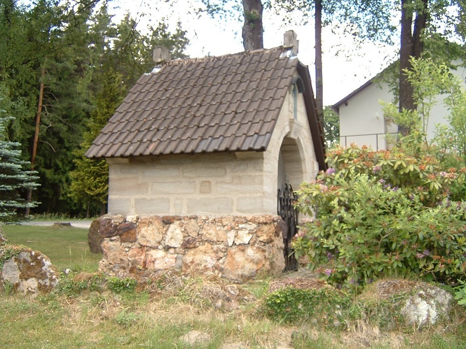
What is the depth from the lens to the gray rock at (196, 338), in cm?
425.4
